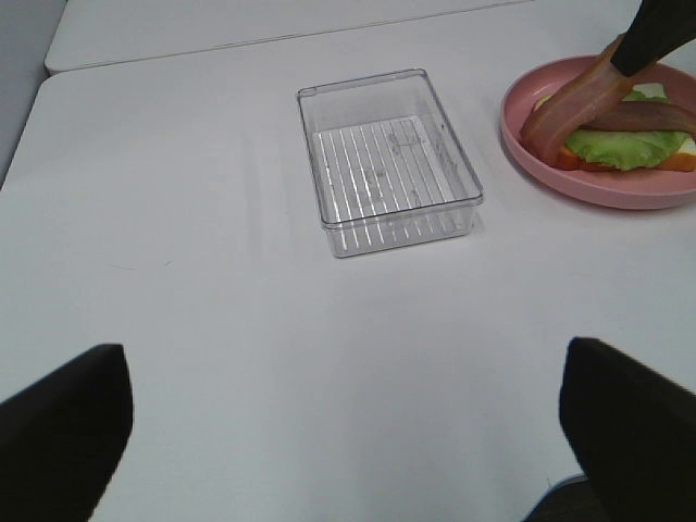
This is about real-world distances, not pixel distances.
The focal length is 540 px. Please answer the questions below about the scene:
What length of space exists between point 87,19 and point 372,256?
59.6 centimetres

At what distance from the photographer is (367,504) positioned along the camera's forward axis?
332 mm

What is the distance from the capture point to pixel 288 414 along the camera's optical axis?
373mm

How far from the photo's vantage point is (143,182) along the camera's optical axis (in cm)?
54.0

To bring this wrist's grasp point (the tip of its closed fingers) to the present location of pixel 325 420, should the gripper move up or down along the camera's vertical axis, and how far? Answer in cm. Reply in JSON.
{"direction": "down", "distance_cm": 9.4}

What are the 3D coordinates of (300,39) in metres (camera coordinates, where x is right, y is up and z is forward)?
(-0.059, 0.255, 0.696)

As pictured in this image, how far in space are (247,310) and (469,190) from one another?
0.691 feet

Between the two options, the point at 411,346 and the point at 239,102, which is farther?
the point at 239,102

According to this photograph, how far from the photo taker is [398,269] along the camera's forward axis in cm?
44.8

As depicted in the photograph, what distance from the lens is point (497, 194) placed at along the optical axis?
495 mm

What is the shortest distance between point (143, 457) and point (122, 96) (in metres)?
0.44

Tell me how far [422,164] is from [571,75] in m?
0.20

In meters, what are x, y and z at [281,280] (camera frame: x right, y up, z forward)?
(-0.055, -0.036, 0.450)

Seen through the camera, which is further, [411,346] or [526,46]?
[526,46]

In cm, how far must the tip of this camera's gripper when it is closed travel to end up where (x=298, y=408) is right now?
27.1

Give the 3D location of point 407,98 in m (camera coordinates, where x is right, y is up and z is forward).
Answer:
(0.064, 0.144, 0.560)

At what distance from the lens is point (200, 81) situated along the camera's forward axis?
0.65m

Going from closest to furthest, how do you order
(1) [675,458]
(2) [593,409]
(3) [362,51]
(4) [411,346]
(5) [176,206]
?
(1) [675,458] → (2) [593,409] → (4) [411,346] → (5) [176,206] → (3) [362,51]

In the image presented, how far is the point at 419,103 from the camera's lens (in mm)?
557

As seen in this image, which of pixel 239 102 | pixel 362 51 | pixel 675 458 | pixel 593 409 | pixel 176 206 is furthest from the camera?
pixel 362 51

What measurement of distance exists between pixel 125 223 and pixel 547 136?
15.72 inches

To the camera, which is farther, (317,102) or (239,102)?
(239,102)

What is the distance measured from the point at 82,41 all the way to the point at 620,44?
0.66m

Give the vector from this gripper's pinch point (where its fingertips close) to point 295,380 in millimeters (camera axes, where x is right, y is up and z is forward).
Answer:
(-37, -72, 269)

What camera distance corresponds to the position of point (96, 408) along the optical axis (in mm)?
104

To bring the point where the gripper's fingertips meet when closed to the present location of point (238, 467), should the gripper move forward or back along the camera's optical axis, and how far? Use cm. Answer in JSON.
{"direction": "forward", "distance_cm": 23.2}

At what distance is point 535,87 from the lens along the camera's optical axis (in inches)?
22.30
